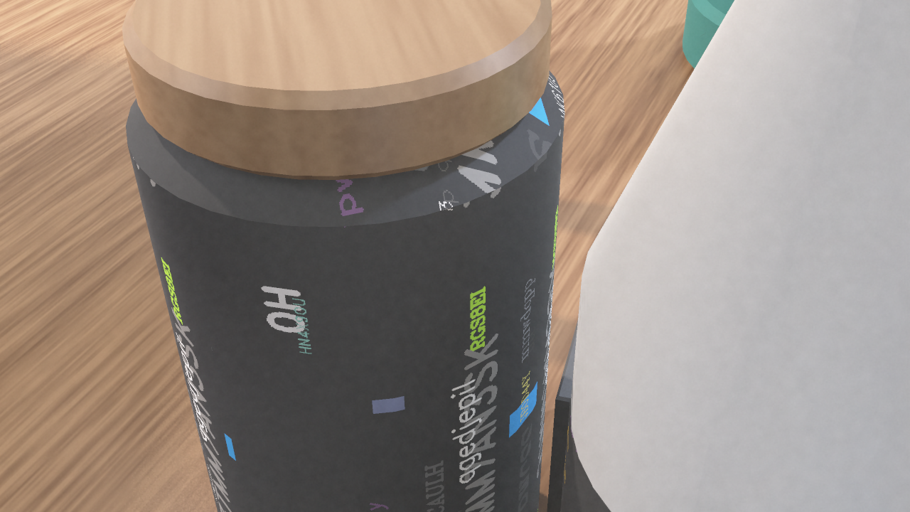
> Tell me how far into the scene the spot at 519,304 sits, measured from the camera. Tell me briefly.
Around 17.6 centimetres.
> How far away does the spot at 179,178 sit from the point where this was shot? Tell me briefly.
Roughly 15.5 centimetres.
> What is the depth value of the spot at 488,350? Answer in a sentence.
The camera is 17.5 centimetres from the spot at 488,350.
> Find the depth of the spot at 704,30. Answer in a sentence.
The depth is 44.9 centimetres.
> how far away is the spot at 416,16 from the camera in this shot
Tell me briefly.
Looks like 15.9 centimetres.
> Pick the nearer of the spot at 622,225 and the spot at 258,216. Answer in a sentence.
It looks like the spot at 622,225 is nearer.
